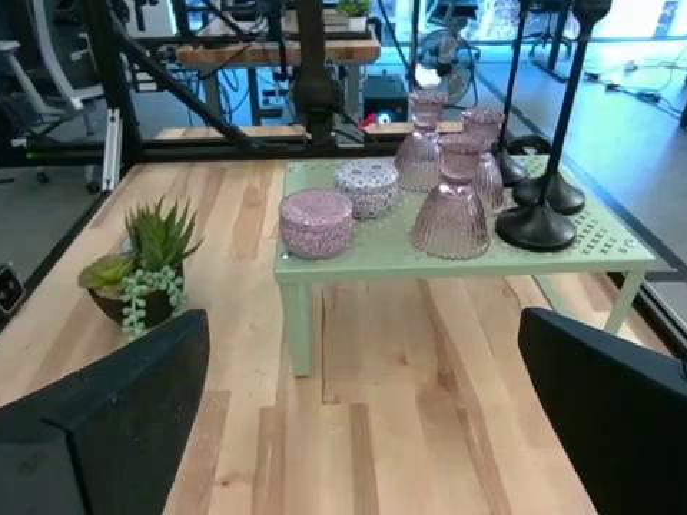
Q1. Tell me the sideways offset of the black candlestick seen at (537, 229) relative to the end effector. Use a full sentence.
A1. The left-right offset of the black candlestick seen at (537, 229) with respect to the end effector is 0.166 m to the right.

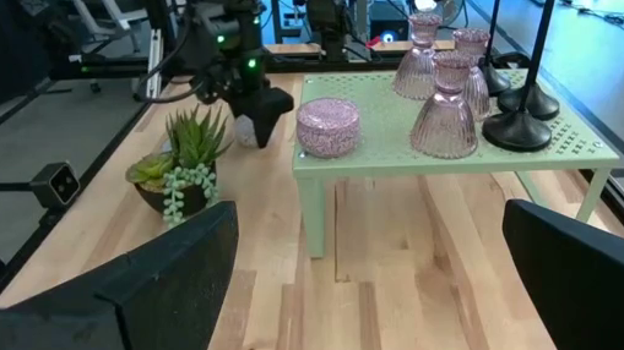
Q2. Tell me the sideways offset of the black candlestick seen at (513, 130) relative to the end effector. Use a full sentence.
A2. The left-right offset of the black candlestick seen at (513, 130) with respect to the end effector is 0.161 m to the right.

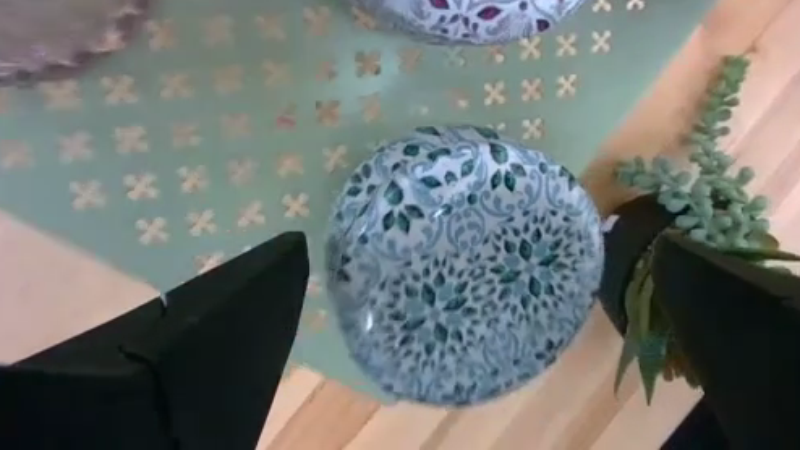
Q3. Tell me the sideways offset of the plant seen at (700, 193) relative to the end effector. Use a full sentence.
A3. The left-right offset of the plant seen at (700, 193) with respect to the end effector is 0.136 m to the right.

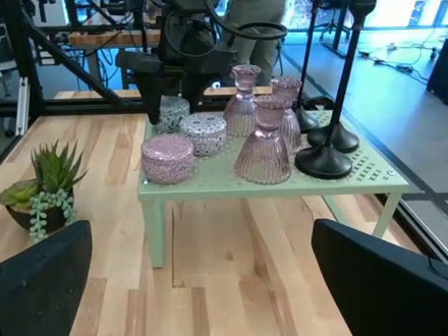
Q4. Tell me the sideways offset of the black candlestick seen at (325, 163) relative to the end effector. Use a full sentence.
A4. The left-right offset of the black candlestick seen at (325, 163) with respect to the end effector is 0.166 m to the right.

